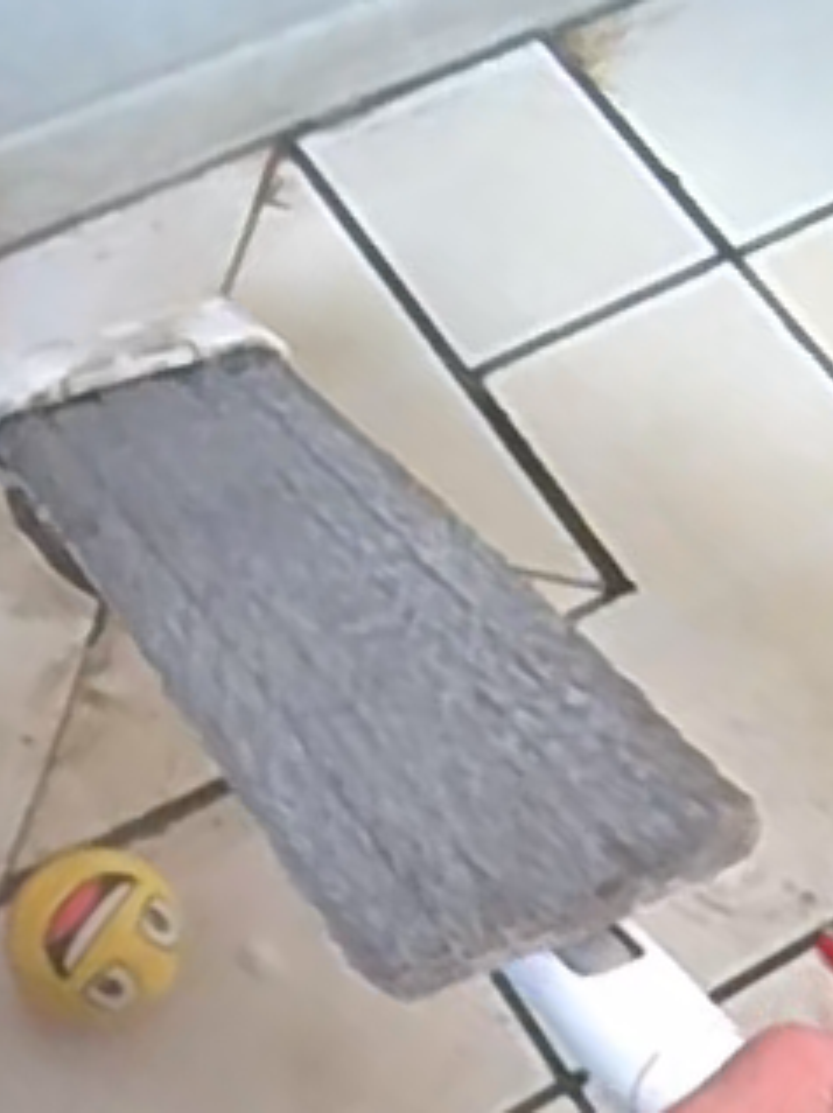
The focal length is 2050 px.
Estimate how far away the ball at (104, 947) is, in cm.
77.6
